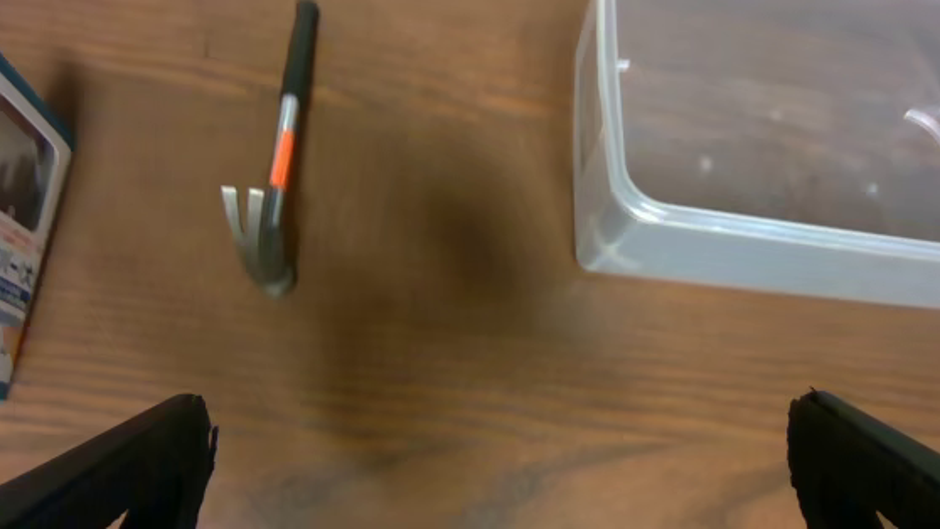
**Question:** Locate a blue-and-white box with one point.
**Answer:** (2, 260)

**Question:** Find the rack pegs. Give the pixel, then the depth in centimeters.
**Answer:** I can't see the rack pegs here.

